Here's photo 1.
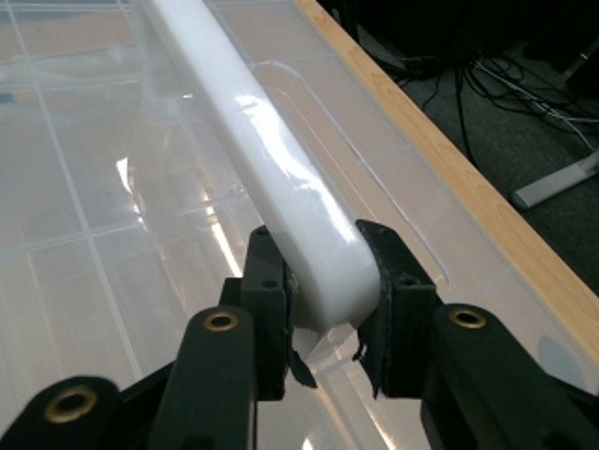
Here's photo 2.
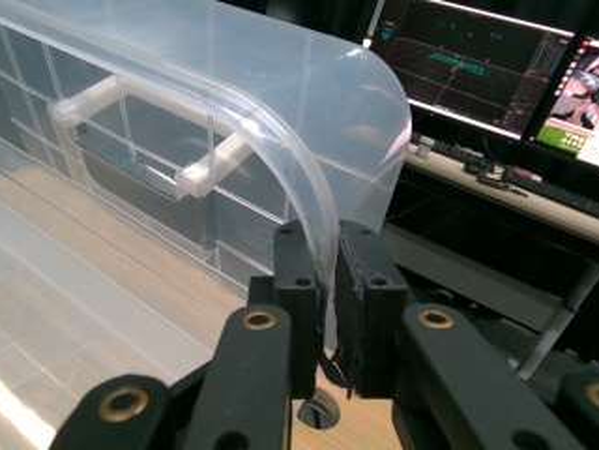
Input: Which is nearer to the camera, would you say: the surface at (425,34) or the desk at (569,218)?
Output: the desk at (569,218)
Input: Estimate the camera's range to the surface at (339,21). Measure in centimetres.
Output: 163.7 cm
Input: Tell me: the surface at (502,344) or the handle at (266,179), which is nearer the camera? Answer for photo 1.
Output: the surface at (502,344)
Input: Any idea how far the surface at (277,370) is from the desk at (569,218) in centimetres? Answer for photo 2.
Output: 120.8 cm
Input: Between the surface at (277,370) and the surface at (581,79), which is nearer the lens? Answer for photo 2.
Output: the surface at (277,370)
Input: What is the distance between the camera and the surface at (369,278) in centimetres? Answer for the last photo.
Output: 8.1 cm
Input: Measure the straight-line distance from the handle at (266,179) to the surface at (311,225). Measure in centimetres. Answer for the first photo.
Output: 1.8 cm
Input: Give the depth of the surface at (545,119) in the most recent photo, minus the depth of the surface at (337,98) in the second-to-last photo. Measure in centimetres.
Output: 91.8 cm
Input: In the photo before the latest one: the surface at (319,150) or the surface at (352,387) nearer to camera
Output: the surface at (352,387)
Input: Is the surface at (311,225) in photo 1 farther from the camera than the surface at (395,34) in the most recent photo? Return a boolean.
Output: false
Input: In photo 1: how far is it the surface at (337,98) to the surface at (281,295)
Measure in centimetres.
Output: 40.4 cm
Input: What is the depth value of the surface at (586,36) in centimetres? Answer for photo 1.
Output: 167.4 cm
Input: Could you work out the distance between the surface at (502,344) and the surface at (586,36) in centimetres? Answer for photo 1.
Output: 211.2 cm
